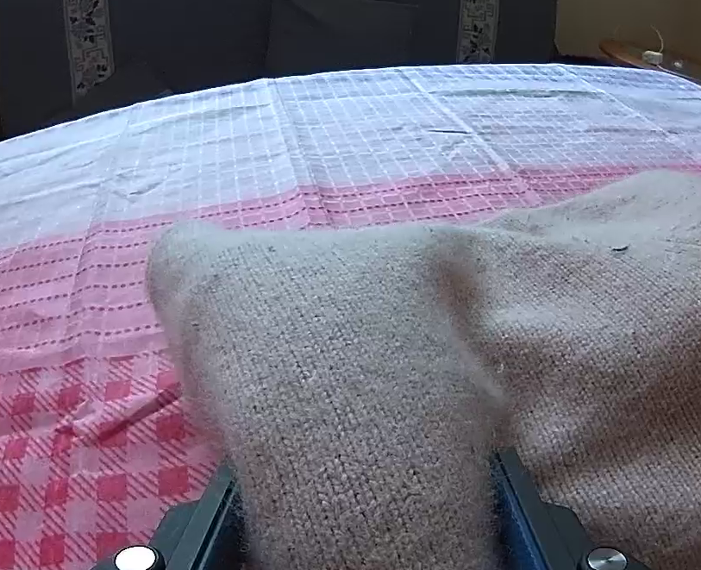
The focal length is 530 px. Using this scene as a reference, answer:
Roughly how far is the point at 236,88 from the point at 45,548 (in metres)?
0.51

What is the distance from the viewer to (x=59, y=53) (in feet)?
3.59

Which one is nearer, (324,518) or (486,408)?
(324,518)

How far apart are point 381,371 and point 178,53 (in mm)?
1287

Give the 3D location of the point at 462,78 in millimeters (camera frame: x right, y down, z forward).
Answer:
(132, -250, 595)

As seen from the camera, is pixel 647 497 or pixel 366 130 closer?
pixel 647 497

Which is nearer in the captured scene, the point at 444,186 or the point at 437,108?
the point at 444,186

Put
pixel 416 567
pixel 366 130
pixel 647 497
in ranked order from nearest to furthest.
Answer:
pixel 416 567 → pixel 647 497 → pixel 366 130

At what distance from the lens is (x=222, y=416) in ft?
0.37

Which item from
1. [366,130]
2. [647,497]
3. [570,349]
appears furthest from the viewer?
[366,130]

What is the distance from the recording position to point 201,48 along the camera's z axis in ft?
3.87

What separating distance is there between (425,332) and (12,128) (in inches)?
55.40

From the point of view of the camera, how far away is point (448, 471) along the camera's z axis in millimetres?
97

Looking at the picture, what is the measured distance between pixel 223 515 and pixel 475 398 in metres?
0.06

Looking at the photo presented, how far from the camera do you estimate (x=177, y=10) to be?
1.13 metres

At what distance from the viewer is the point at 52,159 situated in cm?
44.1

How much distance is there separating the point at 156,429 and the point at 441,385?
0.14 m

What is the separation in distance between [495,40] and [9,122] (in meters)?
1.32

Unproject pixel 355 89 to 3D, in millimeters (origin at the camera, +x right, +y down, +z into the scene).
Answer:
(5, -213, 551)

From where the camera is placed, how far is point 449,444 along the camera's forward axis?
0.10 metres

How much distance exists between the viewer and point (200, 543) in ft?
0.26

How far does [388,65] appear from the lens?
4.018ft

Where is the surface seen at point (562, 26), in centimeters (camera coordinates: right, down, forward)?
(68.9, -86.9, 151.2)
